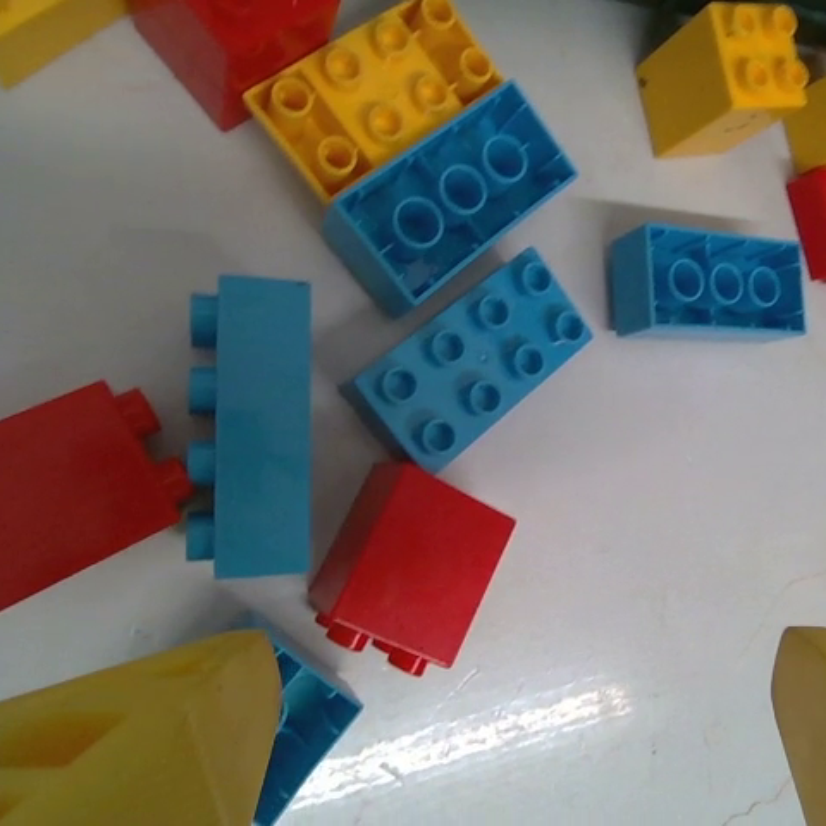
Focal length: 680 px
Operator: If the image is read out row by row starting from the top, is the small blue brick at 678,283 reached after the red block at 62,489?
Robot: no
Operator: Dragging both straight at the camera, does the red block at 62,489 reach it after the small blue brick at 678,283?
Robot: no
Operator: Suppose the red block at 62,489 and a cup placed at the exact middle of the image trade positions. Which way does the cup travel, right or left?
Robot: left
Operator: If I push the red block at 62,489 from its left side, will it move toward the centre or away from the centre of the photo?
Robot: toward the centre
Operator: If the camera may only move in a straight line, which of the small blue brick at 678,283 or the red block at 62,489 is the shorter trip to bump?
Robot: the red block
